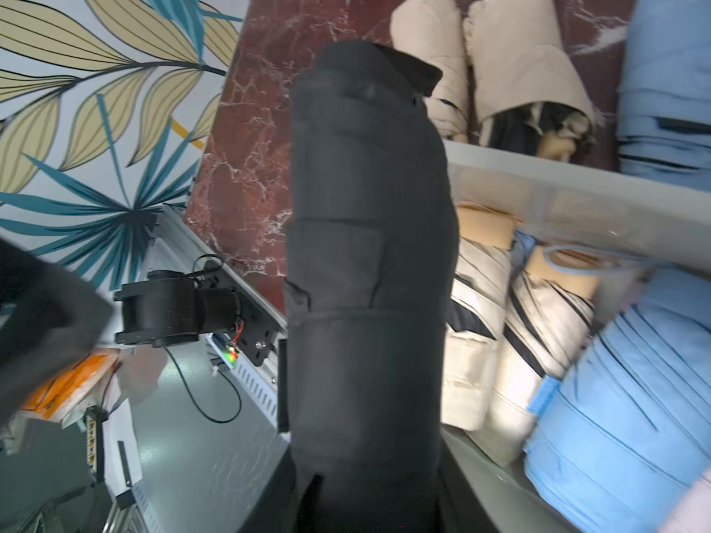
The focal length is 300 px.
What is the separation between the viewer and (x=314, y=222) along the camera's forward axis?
0.234 feet

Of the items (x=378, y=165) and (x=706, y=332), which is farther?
(x=706, y=332)

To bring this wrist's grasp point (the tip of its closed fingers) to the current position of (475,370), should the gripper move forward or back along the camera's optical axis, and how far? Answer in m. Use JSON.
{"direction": "forward", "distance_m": 0.128}

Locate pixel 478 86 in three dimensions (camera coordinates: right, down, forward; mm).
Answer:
(112, -153, 266)

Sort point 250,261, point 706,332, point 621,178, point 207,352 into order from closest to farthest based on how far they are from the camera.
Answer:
point 621,178 < point 706,332 < point 250,261 < point 207,352

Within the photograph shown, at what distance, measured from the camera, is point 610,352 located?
187mm

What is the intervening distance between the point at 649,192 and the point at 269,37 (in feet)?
1.807

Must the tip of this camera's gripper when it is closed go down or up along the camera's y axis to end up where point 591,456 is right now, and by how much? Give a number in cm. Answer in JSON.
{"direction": "down", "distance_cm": 5.9}

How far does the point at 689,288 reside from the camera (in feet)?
0.564

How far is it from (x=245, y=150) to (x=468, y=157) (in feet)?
1.443

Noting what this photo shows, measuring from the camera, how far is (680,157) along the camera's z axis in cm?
20.0

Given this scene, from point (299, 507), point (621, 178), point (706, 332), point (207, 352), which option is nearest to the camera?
point (299, 507)

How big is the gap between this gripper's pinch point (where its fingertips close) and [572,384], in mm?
179

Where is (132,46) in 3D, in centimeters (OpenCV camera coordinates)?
(-36.6, -33.7, 49.8)

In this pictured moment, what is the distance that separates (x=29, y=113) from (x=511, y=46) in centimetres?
64.6

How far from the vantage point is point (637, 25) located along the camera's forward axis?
0.705 ft

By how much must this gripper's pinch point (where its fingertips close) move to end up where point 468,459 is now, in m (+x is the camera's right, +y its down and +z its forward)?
(0.091, 0.102, 0.155)

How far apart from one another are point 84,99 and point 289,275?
637 mm

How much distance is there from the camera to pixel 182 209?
0.656m

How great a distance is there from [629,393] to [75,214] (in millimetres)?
778

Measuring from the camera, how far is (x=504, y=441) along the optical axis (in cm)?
23.9

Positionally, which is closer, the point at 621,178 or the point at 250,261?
the point at 621,178

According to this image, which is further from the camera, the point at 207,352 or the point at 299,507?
the point at 207,352

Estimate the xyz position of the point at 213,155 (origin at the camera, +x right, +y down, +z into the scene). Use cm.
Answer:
(-25.9, -19.1, 55.6)

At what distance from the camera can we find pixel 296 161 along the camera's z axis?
80mm

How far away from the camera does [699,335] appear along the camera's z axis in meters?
0.163

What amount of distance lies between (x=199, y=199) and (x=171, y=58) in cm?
23.4
